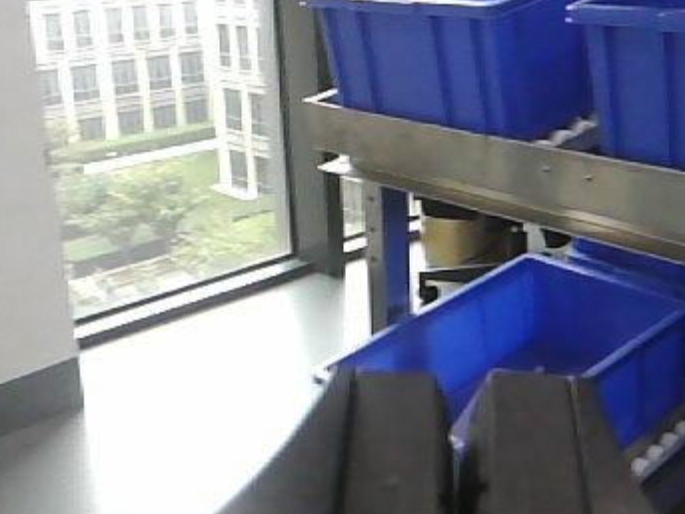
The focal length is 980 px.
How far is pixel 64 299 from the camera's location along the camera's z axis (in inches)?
102.40

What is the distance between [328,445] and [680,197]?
0.848 meters

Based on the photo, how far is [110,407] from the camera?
7.568 ft

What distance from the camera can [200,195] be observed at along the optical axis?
2.827m

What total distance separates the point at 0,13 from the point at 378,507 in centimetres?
246.4

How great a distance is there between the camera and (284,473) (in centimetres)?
9.5

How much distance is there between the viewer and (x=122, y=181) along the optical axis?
279.2cm

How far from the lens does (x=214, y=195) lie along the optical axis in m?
2.831

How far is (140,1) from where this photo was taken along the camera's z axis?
265.0 centimetres

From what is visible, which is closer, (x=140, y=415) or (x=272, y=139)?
(x=140, y=415)

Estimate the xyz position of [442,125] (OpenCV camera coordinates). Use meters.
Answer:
(0.111, -0.145, 1.081)

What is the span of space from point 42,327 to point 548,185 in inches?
73.21

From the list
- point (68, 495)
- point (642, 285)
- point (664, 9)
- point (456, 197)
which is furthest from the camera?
point (68, 495)

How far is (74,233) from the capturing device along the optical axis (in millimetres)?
2818

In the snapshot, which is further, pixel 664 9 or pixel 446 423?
pixel 664 9

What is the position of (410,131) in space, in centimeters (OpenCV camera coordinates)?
(7.8, -14.3, 111.7)

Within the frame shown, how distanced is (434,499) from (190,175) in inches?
108.66

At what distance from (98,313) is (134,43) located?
0.735m

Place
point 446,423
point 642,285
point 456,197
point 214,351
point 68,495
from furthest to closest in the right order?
point 214,351 → point 68,495 → point 642,285 → point 456,197 → point 446,423

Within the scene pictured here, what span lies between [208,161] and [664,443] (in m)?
1.780

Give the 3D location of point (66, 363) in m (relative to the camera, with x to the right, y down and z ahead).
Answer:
(-0.682, 0.263, 2.568)

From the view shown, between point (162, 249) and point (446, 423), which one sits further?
point (162, 249)

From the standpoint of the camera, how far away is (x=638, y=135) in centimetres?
91.2
